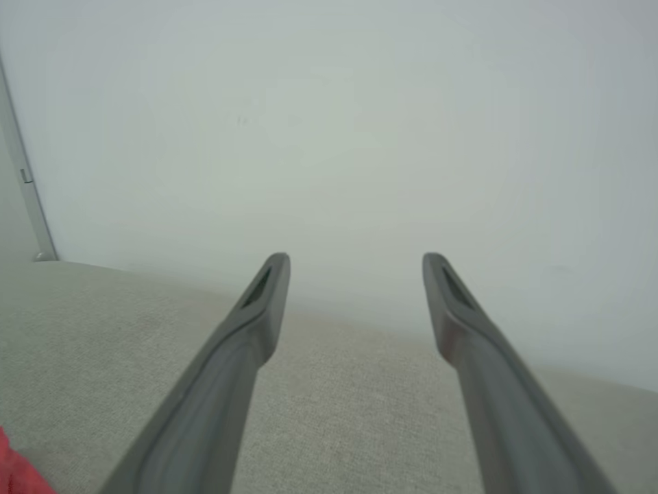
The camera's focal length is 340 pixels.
Give me the difference in range between point (151, 272) and point (428, 224), the first being farther.
Answer:
That's about 11.9 in.
Please compute the straight-line distance between point (428, 224) and point (129, 230).
Answer:
I'd say 27.5 in.
What depth does the camera see point (446, 42) at?
Answer:
It's roughly 17.4 in from the lens.
How far from the camera would you say point (212, 159) is?
Answer:
Its depth is about 25.9 in.
At what distance from the camera does point (125, 328) appear?
Answer:
About 16.6 in from the camera.
